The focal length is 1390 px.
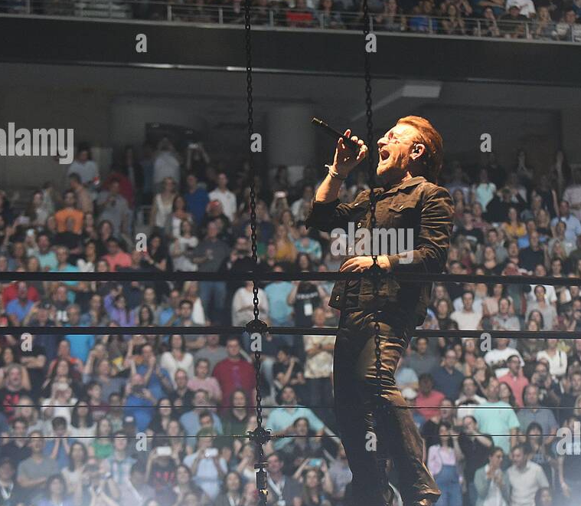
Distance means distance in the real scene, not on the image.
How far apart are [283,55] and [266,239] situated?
8.14 ft

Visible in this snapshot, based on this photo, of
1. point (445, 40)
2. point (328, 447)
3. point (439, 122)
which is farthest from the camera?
point (439, 122)

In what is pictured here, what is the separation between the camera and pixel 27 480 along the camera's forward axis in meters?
6.48

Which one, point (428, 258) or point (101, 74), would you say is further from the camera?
point (101, 74)

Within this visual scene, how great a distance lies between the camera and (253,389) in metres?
8.15

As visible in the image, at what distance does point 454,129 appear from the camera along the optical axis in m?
14.3

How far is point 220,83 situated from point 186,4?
124 centimetres

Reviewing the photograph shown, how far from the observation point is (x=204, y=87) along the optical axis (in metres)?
12.8

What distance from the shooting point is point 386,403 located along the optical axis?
446 centimetres

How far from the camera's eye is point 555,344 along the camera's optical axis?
8689mm

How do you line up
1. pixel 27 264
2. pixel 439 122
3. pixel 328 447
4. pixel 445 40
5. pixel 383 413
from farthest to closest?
pixel 439 122
pixel 445 40
pixel 27 264
pixel 328 447
pixel 383 413

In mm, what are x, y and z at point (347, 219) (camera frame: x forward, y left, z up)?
(4871, -202, 117)

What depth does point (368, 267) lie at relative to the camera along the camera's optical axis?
4.39 meters

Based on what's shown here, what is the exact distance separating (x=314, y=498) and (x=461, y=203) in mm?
4713

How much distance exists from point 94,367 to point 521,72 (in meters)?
5.63

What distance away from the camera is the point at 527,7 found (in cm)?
1221

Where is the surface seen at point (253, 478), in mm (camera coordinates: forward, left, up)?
(6936, 183, -1127)

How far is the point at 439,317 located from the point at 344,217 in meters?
4.29

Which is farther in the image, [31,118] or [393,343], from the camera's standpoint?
[31,118]

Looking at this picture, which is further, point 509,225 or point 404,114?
point 404,114

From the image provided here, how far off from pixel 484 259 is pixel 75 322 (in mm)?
2996

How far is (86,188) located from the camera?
33.7 ft

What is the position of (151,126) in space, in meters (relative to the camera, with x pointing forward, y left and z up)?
(13.17, 1.30, 1.18)
